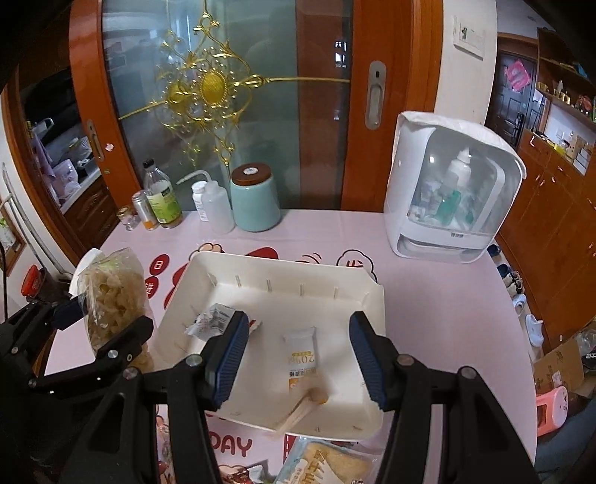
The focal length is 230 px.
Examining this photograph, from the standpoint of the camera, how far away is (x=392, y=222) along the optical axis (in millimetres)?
448

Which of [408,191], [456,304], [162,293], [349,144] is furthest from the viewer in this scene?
[349,144]

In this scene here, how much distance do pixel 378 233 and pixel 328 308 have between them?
23.7 cm

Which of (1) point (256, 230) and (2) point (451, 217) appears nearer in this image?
(2) point (451, 217)

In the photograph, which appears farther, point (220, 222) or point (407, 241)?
point (220, 222)

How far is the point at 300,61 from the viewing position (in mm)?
343

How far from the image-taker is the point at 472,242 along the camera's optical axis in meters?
0.372

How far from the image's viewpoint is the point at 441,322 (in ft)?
1.176

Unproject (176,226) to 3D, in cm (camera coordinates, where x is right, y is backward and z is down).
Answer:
(-33.4, -55.7, -8.1)

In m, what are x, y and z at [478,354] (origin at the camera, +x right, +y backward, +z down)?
(0.341, -0.302, 0.187)

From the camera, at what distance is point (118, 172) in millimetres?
507

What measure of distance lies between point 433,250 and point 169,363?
0.539 m

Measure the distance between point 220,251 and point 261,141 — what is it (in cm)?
27.7

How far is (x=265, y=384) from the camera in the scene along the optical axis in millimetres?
304

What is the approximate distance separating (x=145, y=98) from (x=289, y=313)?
2.042ft

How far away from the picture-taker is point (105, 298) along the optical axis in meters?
0.118

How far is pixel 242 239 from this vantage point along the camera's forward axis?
514 millimetres

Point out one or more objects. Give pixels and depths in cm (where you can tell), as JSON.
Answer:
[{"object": "silver packet", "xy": [212, 320], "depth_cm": 31.7}, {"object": "yellow snack bag", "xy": [327, 465]}, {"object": "tray", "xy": [282, 271], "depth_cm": 37.1}, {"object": "stick", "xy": [315, 396], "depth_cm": 28.6}]
